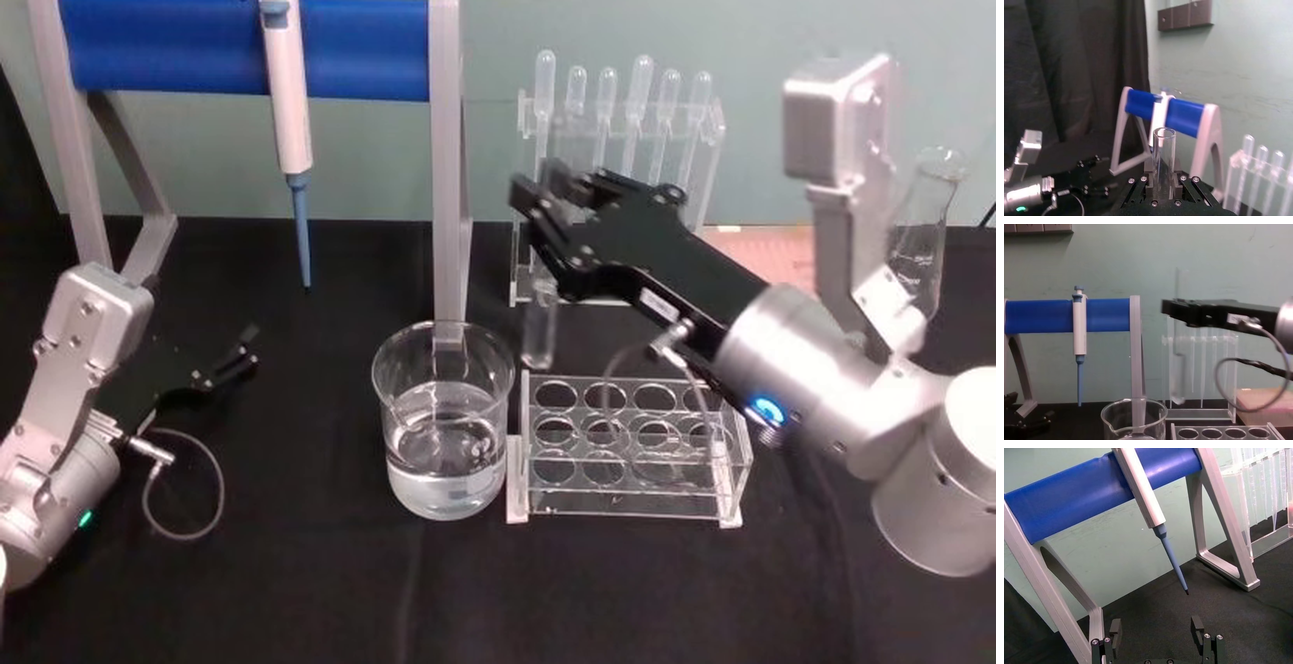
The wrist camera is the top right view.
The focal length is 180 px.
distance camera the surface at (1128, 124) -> 103 centimetres
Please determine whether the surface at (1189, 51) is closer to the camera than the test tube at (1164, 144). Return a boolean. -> False
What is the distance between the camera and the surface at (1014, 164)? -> 28 centimetres
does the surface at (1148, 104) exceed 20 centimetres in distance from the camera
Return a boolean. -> True
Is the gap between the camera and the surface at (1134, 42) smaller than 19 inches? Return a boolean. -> False
